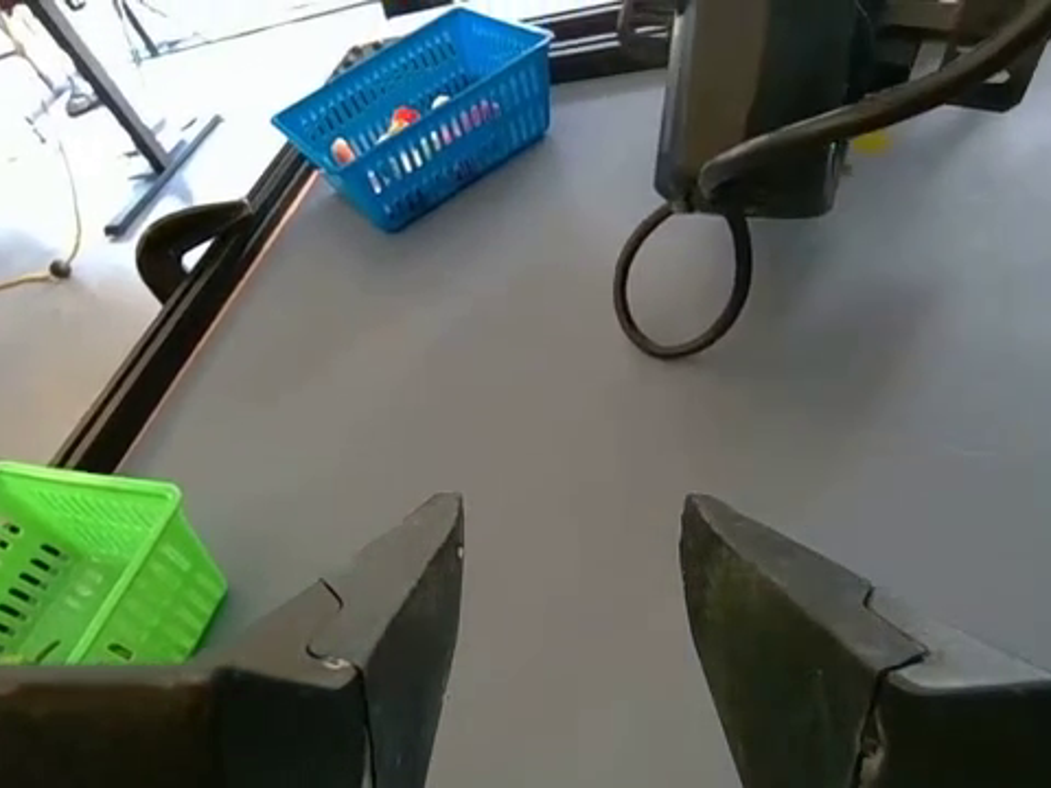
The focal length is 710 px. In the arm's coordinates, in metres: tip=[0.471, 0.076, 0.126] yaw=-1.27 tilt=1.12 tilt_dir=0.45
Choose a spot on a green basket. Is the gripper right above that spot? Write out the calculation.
Green basket: at (62, 576)
Spot straight below the gripper: (688, 765)
Gap right in the picture ≈ -0.260 m
Gap up in the picture ≈ 0.095 m
Picture right, in the arm's axes = (cos(yaw), sin(yaw)) = (cos(-1.27), sin(-1.27)) = (0.296, -0.955)
Picture up, in the arm's axes = (-sin(yaw), cos(yaw)) = (0.955, 0.296)
Move = gap right × picture right + gap up × picture up = -0.260 × (0.296, -0.955) + 0.095 × (0.955, 0.296) = (0.014, 0.276) m
New position = tip + move = (0.471, 0.076) + (0.014, 0.276) = (0.485, 0.352) m
Length of the move = √(0.014² + 0.276²) = 0.276 m
Lined up (within 0.02 m)? 0.276 ≥ 0.02, so no
